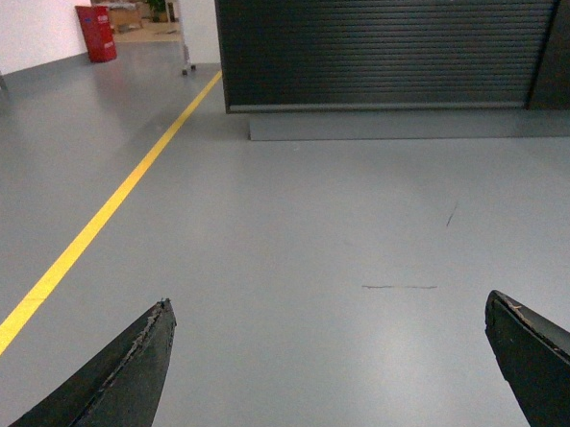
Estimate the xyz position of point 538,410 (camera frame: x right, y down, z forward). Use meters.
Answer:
(0.054, 0.042, 0.080)

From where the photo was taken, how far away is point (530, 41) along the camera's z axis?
1548 millimetres

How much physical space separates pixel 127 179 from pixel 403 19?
4.145 ft

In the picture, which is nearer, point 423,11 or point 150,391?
point 150,391

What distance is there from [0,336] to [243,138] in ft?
4.238

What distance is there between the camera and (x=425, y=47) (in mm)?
1571

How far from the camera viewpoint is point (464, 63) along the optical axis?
1598 millimetres

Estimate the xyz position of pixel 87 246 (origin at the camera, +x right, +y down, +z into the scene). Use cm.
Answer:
(-57.1, 9.5, 112.1)

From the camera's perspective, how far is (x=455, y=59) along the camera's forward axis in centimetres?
159.1

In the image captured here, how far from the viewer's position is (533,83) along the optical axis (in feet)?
5.325

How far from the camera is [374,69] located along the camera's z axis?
1617 mm

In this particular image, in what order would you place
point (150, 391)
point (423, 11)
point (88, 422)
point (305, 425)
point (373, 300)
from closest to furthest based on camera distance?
point (88, 422) < point (150, 391) < point (305, 425) < point (373, 300) < point (423, 11)

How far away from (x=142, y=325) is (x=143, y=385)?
0.013 meters

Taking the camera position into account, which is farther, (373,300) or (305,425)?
(373,300)

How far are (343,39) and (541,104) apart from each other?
3.029 ft

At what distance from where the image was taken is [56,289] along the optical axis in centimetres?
97.0

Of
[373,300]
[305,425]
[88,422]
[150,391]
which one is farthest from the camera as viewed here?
[373,300]

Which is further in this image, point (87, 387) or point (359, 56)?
point (359, 56)

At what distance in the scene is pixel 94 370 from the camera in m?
0.074

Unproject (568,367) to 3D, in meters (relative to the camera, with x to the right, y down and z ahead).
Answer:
(0.054, 0.030, 0.071)

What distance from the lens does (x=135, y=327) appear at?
85 millimetres

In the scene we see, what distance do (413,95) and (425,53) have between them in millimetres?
174

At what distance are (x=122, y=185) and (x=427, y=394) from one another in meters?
1.249
